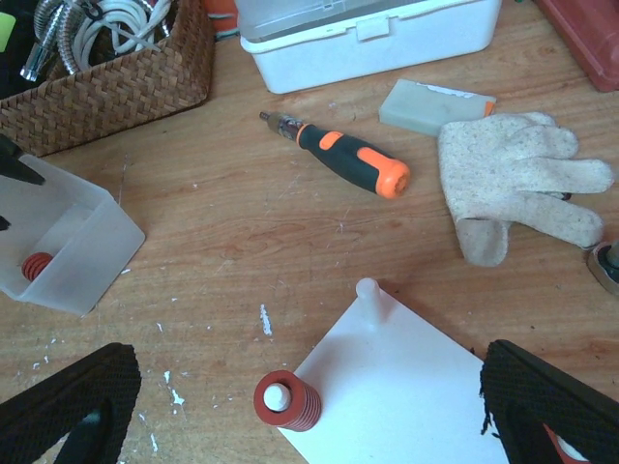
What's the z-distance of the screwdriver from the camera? around 323 millimeters
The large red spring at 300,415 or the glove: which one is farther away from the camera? the glove
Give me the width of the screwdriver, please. around 32 millimeters
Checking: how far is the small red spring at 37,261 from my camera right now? around 354 millimeters
